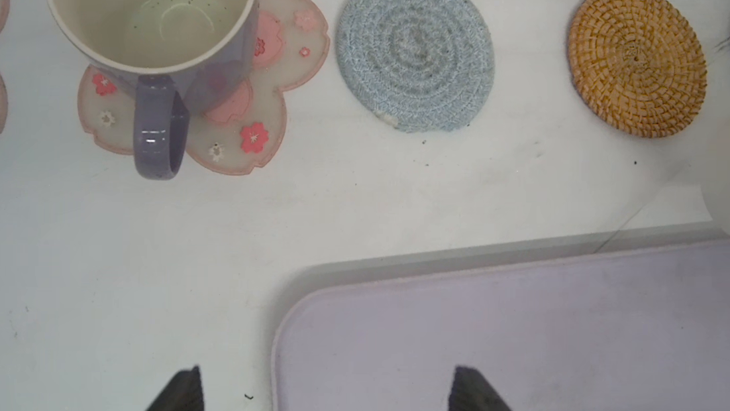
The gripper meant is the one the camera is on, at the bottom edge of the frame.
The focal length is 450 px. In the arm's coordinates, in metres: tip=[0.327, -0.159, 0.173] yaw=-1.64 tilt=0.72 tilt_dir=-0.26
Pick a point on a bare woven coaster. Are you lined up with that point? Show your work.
Bare woven coaster: pixel (636, 60)
Going straight down, the gripper lands at: (282, 310)
Gap right in the image ≈ 0.249 m
Gap up in the image ≈ 0.154 m
Image right, in the arm's axes = (cos(yaw), sin(yaw)) = (cos(-1.64), sin(-1.64)) = (-0.069, -0.998)
Image up, in the arm's axes = (-sin(yaw), cos(yaw)) = (0.998, -0.069)
Move = gap right × image right + gap up × image up = 0.249 × (-0.069, -0.998) + 0.154 × (0.998, -0.069) = (0.137, -0.259) m
New position = tip + move = (0.327, -0.159) + (0.137, -0.259) = (0.464, -0.418) m
Length of the move = √(0.137² + (-0.259)²) = 0.293 m
Lined up (within 0.02 m)? 0.293 ≥ 0.02, so no
